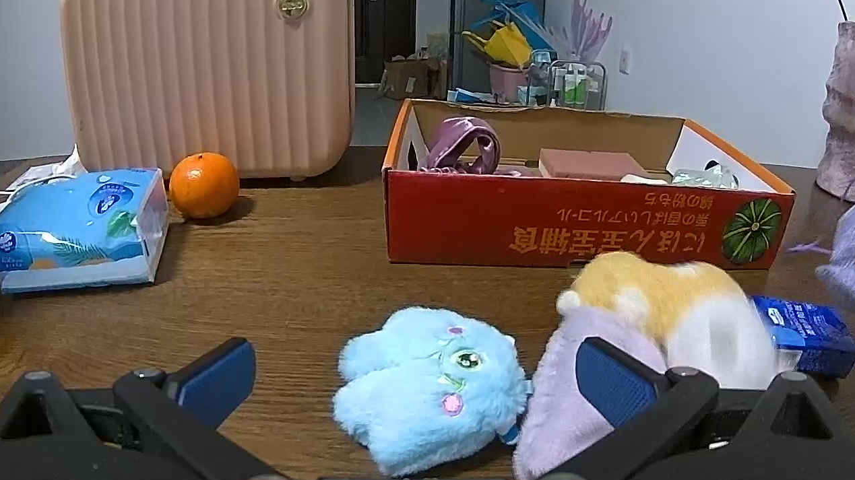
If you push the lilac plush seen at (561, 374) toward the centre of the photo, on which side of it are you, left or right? Right.
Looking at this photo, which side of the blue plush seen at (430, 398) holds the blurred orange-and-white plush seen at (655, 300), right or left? Right.
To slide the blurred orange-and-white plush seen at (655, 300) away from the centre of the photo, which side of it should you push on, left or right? Left.
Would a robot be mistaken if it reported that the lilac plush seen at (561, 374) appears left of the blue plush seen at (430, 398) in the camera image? Yes.
